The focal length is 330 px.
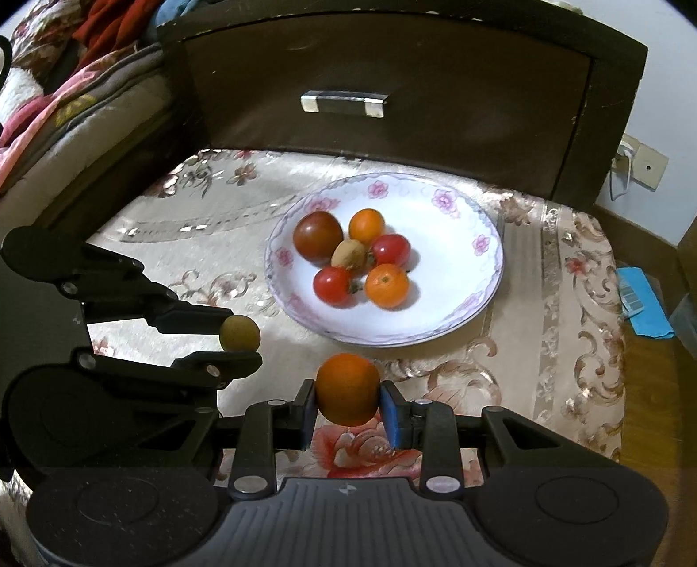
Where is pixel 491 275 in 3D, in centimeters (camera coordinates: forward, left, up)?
(21.1, -9.8, 0.6)

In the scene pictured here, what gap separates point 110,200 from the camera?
0.35m

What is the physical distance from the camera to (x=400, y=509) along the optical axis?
47 millimetres

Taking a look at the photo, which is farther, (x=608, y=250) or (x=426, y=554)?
(x=608, y=250)

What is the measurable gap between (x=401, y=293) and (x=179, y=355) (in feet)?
0.59

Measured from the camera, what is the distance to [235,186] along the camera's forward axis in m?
0.37

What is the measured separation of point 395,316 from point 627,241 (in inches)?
28.97

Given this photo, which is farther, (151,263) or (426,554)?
(151,263)

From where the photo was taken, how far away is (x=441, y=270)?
249 millimetres

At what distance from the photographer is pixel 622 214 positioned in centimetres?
54.7

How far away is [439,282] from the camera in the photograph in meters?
0.24

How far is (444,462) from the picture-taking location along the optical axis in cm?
6.1

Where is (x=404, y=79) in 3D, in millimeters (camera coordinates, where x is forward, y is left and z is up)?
(263, -52, 193)

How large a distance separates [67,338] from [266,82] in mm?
341

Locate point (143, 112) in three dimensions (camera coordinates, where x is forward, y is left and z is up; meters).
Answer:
(0.354, 0.289, 0.251)

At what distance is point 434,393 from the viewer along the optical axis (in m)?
0.20

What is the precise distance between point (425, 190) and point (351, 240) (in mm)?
94

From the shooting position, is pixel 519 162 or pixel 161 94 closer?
pixel 519 162

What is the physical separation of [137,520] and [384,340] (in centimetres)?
16.5

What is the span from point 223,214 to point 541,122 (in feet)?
1.09

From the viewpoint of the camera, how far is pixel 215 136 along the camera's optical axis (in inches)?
15.96

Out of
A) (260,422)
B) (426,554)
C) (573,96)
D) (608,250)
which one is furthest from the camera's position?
(608,250)

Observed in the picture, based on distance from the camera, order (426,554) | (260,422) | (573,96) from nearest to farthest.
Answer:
(426,554) → (260,422) → (573,96)
